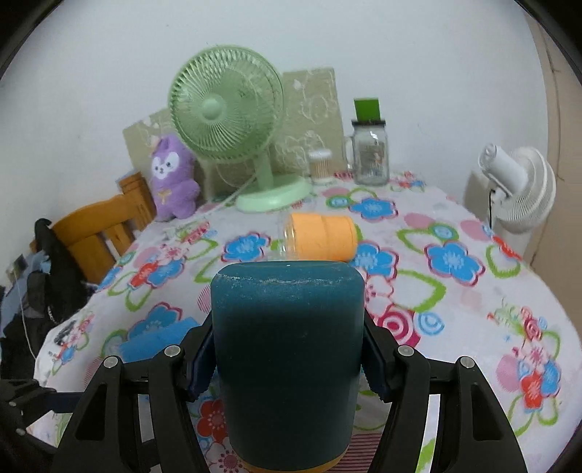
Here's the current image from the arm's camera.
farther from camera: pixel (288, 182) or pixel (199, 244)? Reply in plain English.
Pixel (288, 182) is deeper.
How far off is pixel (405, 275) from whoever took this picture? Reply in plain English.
Roughly 22.3 cm.
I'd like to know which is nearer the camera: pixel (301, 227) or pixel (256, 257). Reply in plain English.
Looks like pixel (301, 227).
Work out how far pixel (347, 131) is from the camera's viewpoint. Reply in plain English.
Estimated at 50.3 cm.
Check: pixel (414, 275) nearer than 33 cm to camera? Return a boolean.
True
